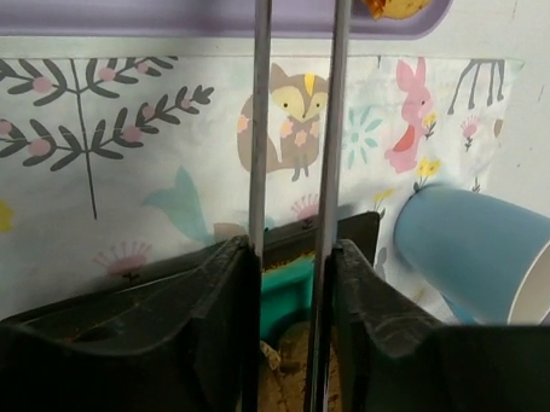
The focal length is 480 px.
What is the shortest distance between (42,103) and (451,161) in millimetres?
285

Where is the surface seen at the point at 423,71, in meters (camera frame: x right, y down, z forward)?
(0.096, -0.086, 0.297)

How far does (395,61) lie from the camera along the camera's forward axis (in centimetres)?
27.9

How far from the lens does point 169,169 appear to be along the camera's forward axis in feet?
0.72

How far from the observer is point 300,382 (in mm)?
279

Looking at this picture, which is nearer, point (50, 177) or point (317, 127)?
point (50, 177)

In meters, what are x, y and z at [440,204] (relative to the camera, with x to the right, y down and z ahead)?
(0.117, -0.001, 0.329)

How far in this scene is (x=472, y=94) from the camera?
13.41 inches

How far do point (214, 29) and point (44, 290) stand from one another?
0.439 ft

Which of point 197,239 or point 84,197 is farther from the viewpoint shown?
point 197,239

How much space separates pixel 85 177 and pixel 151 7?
73mm

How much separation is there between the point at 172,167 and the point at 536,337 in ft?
0.66

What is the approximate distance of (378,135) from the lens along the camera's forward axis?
29.5 cm

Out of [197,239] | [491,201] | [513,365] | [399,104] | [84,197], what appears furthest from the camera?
[491,201]

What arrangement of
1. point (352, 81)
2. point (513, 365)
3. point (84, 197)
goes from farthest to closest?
point (352, 81) → point (84, 197) → point (513, 365)

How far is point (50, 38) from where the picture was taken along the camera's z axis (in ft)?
0.57

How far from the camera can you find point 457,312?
0.39 metres

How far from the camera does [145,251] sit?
0.754 feet

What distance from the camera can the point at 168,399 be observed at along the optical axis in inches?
3.28

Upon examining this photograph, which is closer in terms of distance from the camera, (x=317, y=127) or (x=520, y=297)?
(x=317, y=127)

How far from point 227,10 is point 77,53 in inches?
2.57

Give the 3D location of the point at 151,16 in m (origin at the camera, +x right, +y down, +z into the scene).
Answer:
(-0.048, -0.075, 0.189)
